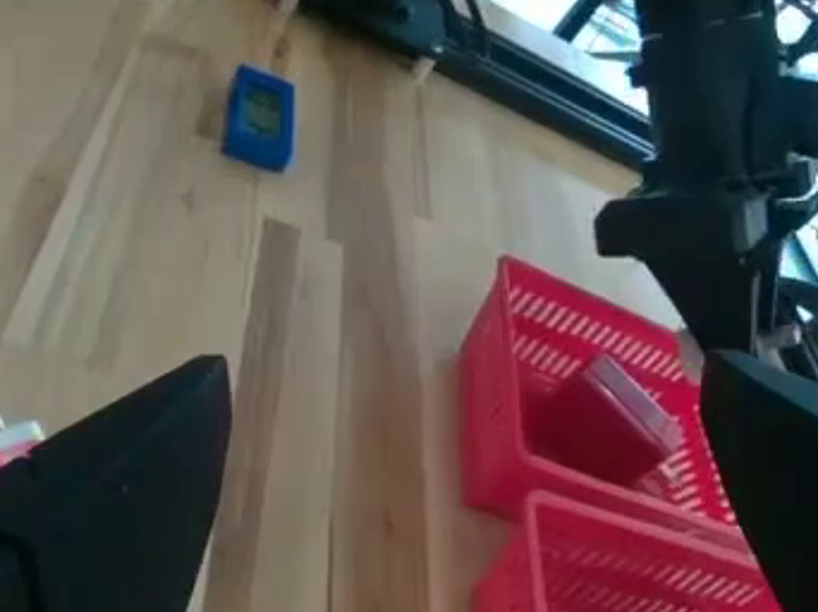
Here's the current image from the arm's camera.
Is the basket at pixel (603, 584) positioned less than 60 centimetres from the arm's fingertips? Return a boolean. True
